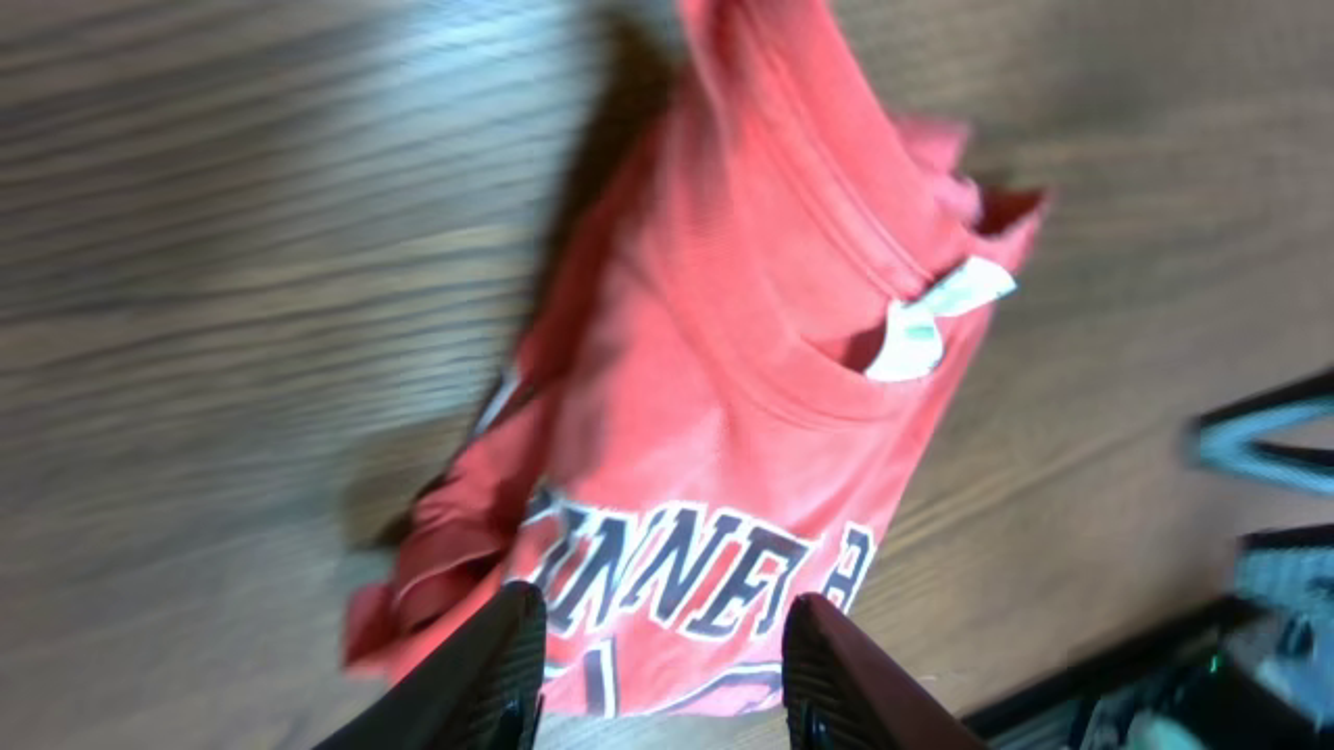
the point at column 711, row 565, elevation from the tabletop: 0.058 metres
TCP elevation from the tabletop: 0.137 metres
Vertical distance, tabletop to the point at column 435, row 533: 0.015 metres
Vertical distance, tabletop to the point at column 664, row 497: 0.056 metres
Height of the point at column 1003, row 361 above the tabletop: 0.000 metres
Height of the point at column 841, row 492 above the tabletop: 0.052 metres
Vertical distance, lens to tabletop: 0.202 metres
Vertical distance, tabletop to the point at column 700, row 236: 0.048 metres
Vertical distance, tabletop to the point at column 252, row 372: 0.000 metres
